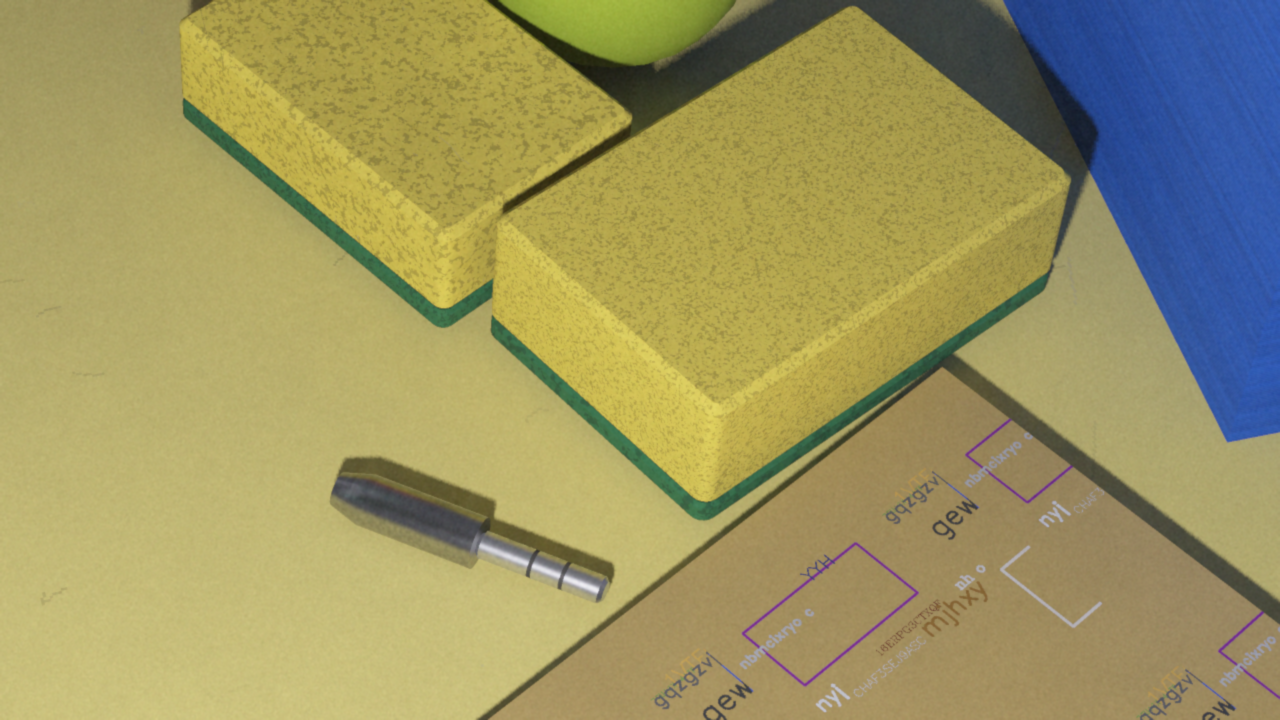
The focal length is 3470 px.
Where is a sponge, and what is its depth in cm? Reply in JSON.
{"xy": [775, 258], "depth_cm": 77.2}
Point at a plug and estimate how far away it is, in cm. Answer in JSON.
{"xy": [453, 533], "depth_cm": 75.2}
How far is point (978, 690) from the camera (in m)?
0.74
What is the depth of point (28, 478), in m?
0.77
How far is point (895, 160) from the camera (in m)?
0.79
